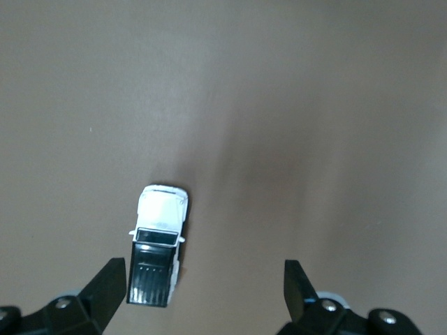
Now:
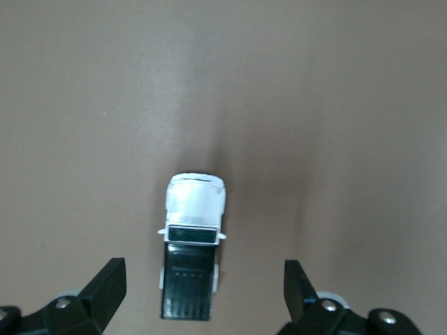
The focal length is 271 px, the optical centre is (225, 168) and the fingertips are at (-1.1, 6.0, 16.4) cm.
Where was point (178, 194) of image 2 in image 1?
[147, 203]
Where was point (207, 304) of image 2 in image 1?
[166, 294]
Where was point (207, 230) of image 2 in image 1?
[169, 234]
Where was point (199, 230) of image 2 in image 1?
[162, 233]
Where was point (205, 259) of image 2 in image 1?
[165, 258]
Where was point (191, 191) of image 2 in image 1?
[158, 201]
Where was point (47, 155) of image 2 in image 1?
[40, 161]
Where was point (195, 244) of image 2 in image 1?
[158, 245]
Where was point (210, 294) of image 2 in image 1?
[169, 286]
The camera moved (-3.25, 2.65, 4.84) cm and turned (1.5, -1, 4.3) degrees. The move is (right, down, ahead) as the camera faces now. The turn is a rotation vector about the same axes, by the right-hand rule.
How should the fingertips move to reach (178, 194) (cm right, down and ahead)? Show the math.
In image 1: (147, 203)
Lens distortion: small
Corrected for the turn = (147, 203) rotated by (-1.5, 1, -4.3) degrees = (155, 216)
Disparity in x = 155 - 178 = -23 px
Pixels from centre = 155 - 225 = -70 px
Depth = (focal length · move right - pixels from centre · move ahead) / disparity = (271 · (-3.25) - (-70) · 4.84) / (-23) = (-880.75 - (-338.8)) / (-23) = -541.95 / (-23) = 23.6 cm
Right of the camera = (x - centre x) · depth / focal length = (178 - 225) · 23.6 / 271 = -4.1 cm
Down from the camera = (y - centre y) · depth / focal length = (194 - 168) · 23.6 / 271 = 2.3 cm
From the fingertips = (right, down, depth) - fingertips = (-4.1, 2.3, 23.6) - (-1.1, 6.0, 16.4) = (-3.0, -3.7, 7.2) cm
Is that point where the fingertips would close? no
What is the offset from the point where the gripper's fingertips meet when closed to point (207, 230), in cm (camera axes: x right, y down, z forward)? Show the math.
In image 1: (169, 234)
Lens distortion: small
Corrected for the turn = (169, 234) rotated by (-1.5, 1, -4.3) degrees = (179, 245)
Disparity in x = 179 - 207 = -28 px
Pixels from centre = 179 - 225 = -46 px
Depth = (focal length · move right - pixels from centre · move ahead) / disparity = (271 · (-3.25) - (-46) · 4.84) / (-28) = (-880.75 - (-222.64)) / (-28) = -658.11 / (-28) = 23.5 cm
Right of the camera = (x - centre x) · depth / focal length = (207 - 225) · 23.5 / 271 = -1.6 cm
Down from the camera = (y - centre y) · depth / focal length = (230 - 168) · 23.5 / 271 = 5.4 cm
From the fingertips = (right, down, depth) - fingertips = (-1.6, 5.4, 23.5) - (-1.1, 6.0, 16.4) = (-0.5, -0.6, 7.1) cm
Is that point where the fingertips would close? no
